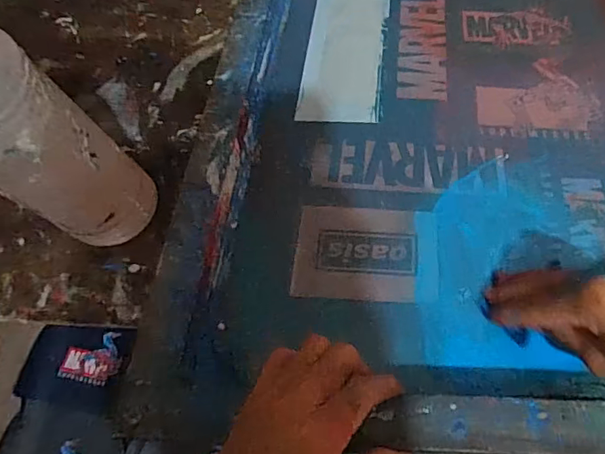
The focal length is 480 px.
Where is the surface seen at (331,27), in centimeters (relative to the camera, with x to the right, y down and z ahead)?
(3.4, -21.7, 51.2)

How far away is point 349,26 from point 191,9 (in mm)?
197

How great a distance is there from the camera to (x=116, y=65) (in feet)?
1.856

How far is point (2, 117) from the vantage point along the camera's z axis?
317 millimetres

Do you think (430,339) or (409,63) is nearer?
(430,339)

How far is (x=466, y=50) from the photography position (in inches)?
18.56

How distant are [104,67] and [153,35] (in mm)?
64

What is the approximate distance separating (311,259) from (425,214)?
102 millimetres

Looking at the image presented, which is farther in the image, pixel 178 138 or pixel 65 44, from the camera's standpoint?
pixel 65 44

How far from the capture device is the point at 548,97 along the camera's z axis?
1.412 ft

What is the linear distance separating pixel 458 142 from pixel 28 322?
1.361 ft

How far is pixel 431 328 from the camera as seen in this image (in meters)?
0.346

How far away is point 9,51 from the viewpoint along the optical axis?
31.5 centimetres

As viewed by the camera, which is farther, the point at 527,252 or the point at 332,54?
the point at 332,54

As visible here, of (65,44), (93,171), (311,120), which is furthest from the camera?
(65,44)

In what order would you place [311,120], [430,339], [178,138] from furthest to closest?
[178,138] → [311,120] → [430,339]

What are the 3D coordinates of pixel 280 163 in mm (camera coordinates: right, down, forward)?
(-16, -57, 431)

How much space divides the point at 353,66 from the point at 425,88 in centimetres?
7.7

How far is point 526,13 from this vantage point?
0.489 metres

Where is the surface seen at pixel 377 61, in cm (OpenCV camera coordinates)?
(7.9, -17.0, 47.8)

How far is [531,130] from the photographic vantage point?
416mm

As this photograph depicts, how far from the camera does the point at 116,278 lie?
0.475 metres

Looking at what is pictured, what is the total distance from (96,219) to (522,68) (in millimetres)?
419
